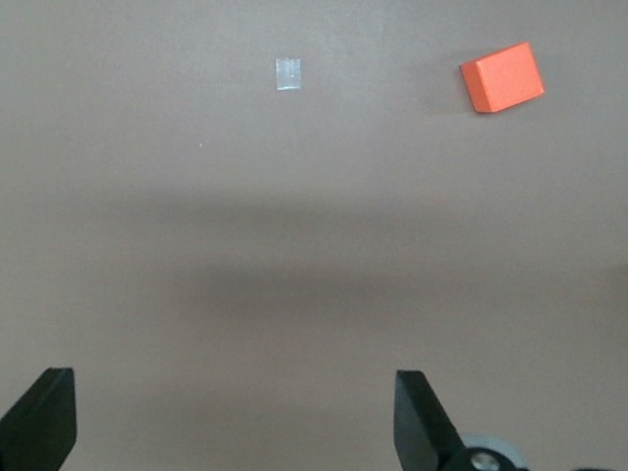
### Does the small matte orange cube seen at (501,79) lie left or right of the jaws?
Right

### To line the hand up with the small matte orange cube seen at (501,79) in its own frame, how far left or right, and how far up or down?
21.5 centimetres to the right, then 12.1 centimetres up

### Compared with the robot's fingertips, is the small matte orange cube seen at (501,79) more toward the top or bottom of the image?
Top

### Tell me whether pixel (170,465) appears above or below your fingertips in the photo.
Below

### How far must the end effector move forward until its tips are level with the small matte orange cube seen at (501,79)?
About 33.0 centimetres

